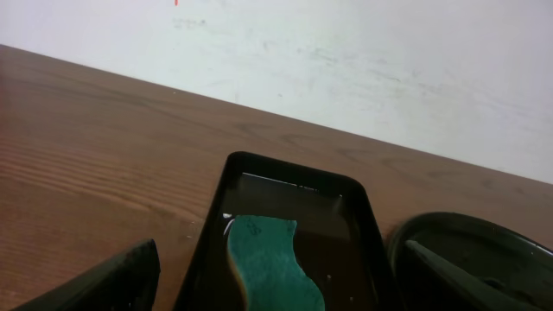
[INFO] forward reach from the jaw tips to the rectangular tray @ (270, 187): 25.3 cm.
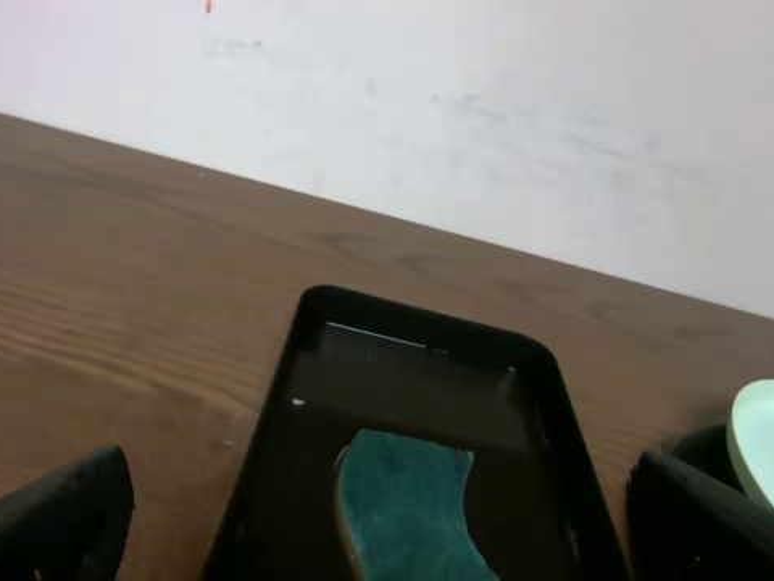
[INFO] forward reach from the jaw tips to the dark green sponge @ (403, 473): 13.5 cm.
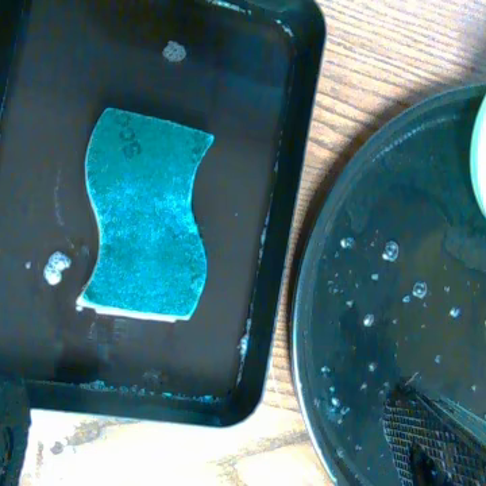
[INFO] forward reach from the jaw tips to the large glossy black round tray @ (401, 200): 23.5 cm.
